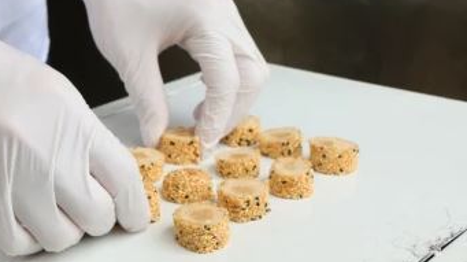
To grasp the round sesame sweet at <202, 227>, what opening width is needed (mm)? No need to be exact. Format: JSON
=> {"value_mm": 31}
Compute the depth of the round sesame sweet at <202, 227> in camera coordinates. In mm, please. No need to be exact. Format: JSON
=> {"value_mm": 646}
